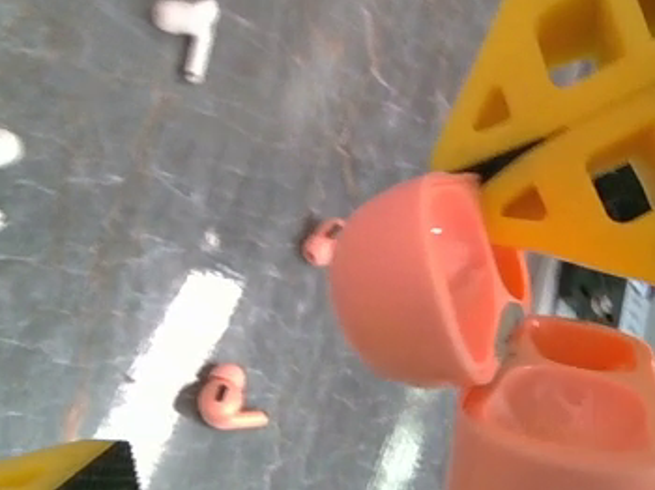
As far as I can tell, pixel column 135, row 303 is 11 in from the camera.
The z-distance from the camera to pixel column 399, row 163 is 14 in.
Pixel column 481, row 397 is at a depth of 3 in.
Pixel column 234, row 53 has a depth from the camera of 12 in.
